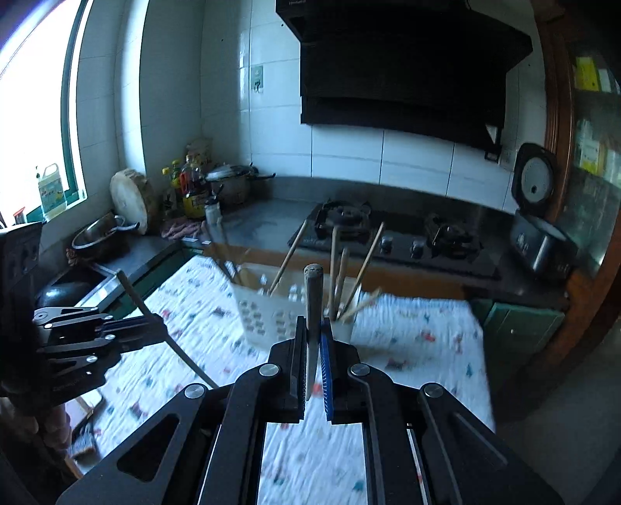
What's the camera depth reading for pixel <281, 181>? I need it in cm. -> 115.1 cm
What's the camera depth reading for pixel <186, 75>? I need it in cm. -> 84.4 cm
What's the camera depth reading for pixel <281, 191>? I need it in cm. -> 117.5 cm
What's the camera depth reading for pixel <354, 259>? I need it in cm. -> 71.7 cm
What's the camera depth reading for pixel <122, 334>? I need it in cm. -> 13.0 cm
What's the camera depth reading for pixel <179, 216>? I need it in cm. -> 94.1 cm
